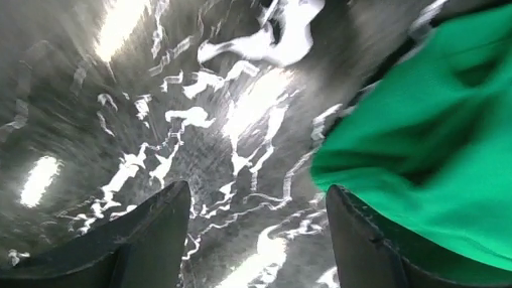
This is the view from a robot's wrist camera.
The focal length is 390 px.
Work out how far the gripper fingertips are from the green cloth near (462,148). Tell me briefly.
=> About 95 millimetres.
